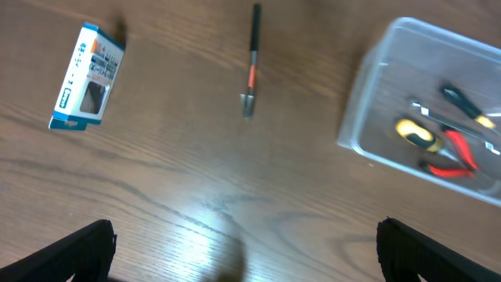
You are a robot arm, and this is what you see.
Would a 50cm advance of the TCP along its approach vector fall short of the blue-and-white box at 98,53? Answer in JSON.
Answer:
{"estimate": false}
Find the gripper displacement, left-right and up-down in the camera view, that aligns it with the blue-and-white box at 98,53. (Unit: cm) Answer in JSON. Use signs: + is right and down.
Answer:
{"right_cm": -21.5, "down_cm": -2.7}
